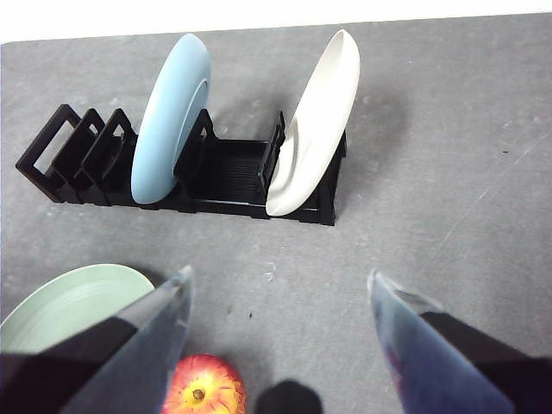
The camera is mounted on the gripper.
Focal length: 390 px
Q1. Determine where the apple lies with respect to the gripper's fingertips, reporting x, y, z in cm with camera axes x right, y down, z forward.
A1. (-6.2, 11.8, 17.9)

